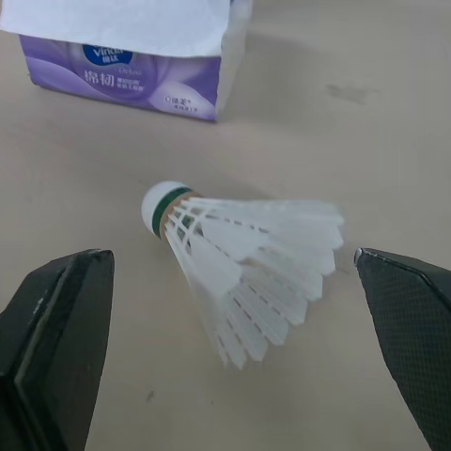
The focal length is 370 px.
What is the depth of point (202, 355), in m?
0.120
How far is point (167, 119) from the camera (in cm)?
22.3
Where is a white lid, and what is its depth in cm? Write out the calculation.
Pixel: (157, 193)
Edge pixels: (143, 220), (173, 181)
Span in pixels = √((173 - 143)² + (220 - 181)²) = 49 px
True span ≈ 2.2 cm
Distance from the camera = focal length × true span / span in pixels = 370 × 2.2 / 49 = 16.6 cm
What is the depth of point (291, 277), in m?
0.135
